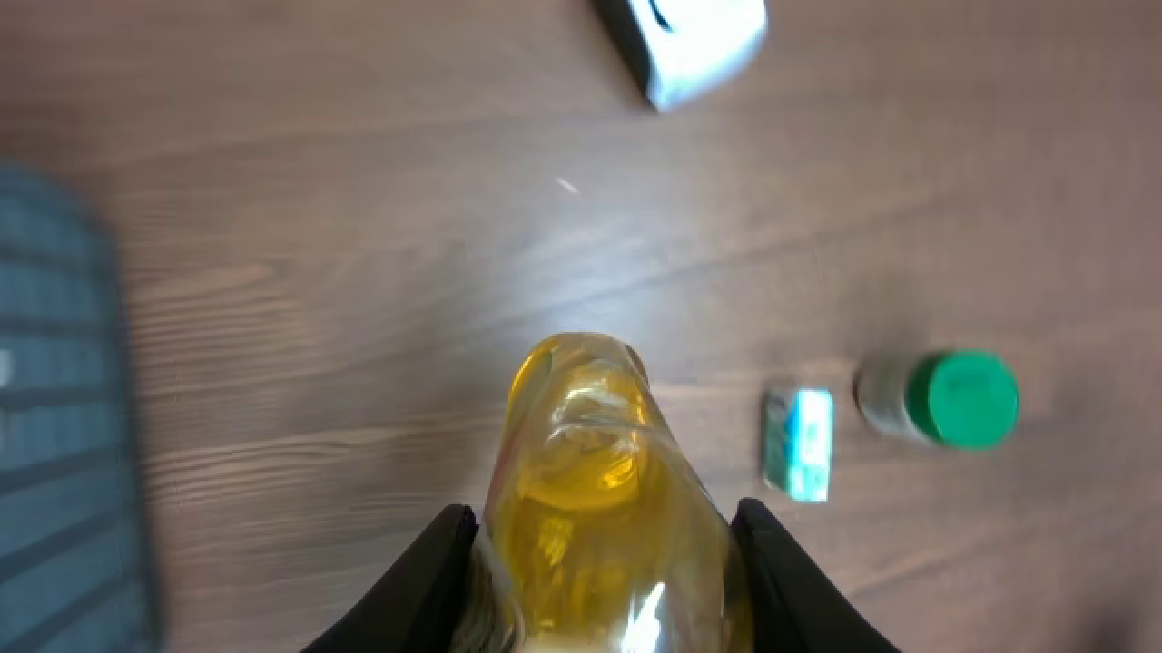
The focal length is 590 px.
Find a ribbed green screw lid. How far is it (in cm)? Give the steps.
Location: (963, 399)
Edge pixels: (906, 399), (1019, 399)
Size in the image = 1019 − 906 = 113 px
True size ≈ 7.4 cm
Depth = focal length × true size / size in the image = 590 × 7.4 / 113 = 38.6 cm
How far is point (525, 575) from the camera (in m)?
0.078
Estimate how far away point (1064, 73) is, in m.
0.499
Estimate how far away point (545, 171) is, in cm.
44.0
